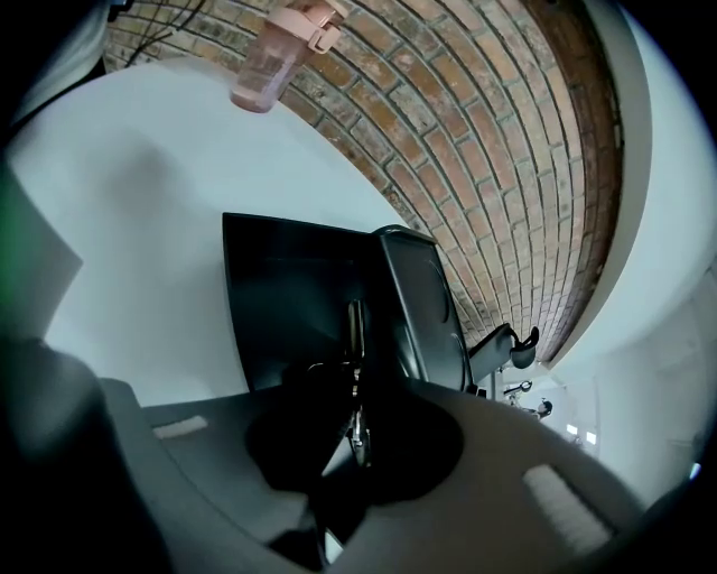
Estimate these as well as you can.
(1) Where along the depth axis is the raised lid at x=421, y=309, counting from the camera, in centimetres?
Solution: Approximately 16.0 cm.
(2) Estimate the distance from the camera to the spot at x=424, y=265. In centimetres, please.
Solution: Roughly 19.8 cm.
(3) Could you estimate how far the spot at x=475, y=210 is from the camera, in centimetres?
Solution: Roughly 42.0 cm.
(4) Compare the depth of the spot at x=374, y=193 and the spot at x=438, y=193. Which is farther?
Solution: the spot at x=438, y=193
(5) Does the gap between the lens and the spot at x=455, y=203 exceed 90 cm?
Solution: no
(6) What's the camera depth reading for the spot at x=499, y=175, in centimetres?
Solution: Somewhere near 31.9 cm.
